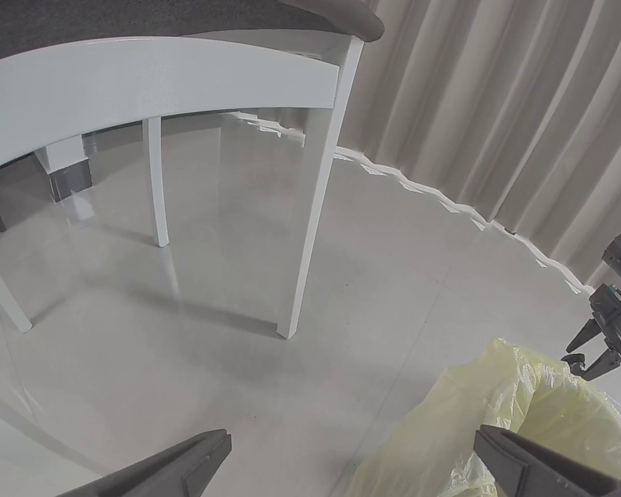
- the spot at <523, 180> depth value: 1007 mm
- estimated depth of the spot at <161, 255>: 568 mm
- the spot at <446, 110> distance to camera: 1087 mm
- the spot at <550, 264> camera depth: 992 mm
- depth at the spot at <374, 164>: 1400 mm
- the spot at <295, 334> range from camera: 459 mm
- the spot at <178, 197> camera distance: 790 mm
